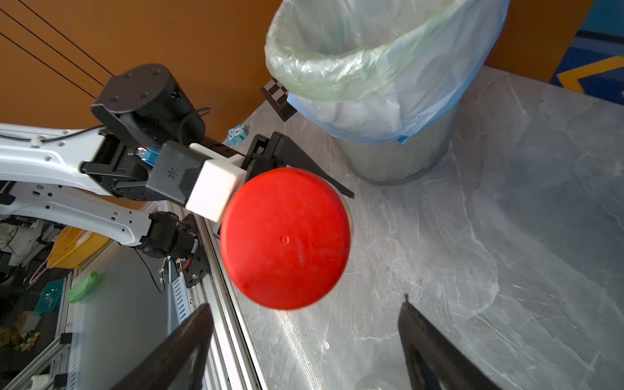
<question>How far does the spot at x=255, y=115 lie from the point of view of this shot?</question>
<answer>About 737 millimetres.</answer>
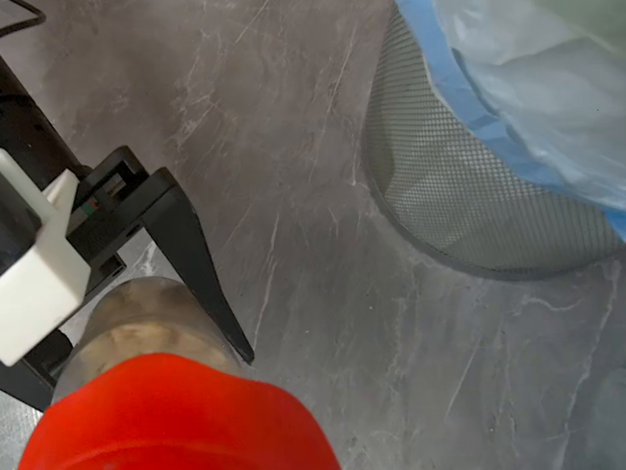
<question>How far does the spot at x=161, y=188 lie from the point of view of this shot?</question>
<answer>About 192 millimetres.</answer>
